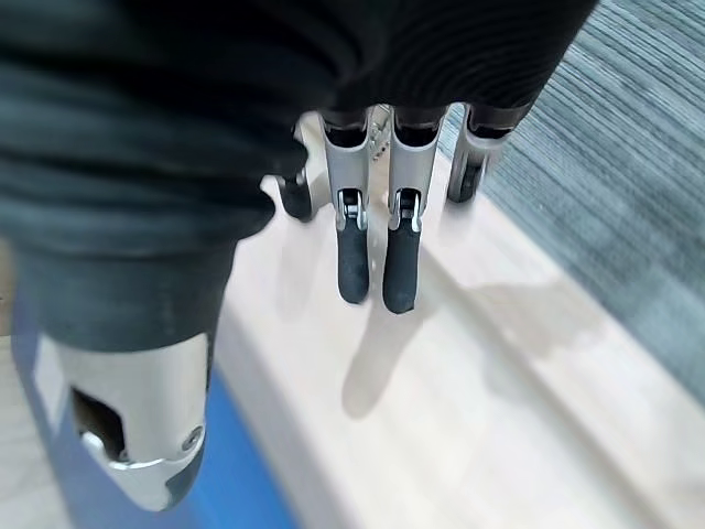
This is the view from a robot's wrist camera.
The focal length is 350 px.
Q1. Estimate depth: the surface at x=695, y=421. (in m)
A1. Its depth is about 0.128 metres.

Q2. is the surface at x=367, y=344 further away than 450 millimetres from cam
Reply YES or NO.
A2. NO.

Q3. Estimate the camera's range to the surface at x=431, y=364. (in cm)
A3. Estimated at 16.9 centimetres.

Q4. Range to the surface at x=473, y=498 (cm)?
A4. 15.9 centimetres or so.

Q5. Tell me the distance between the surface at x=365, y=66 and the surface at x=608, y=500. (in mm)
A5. Somewhere around 182 millimetres.

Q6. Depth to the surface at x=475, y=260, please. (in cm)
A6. 15.9 centimetres, roughly.

